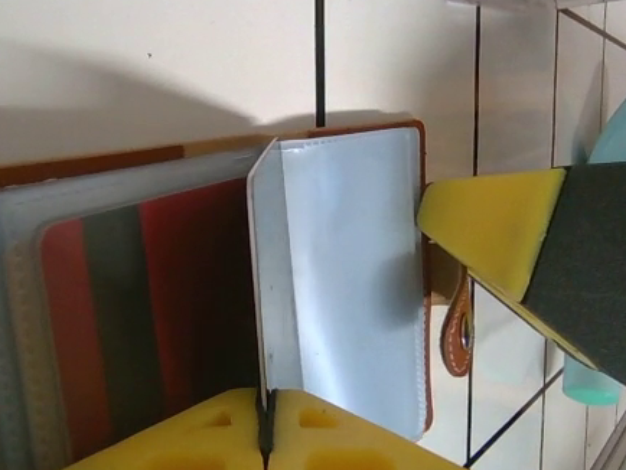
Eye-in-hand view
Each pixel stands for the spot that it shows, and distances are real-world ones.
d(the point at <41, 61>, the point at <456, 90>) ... 16 cm.
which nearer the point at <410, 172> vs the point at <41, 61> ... The point at <41, 61>.
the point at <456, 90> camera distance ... 21 cm.
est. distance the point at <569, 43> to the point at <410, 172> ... 20 cm.
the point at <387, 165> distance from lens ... 16 cm.
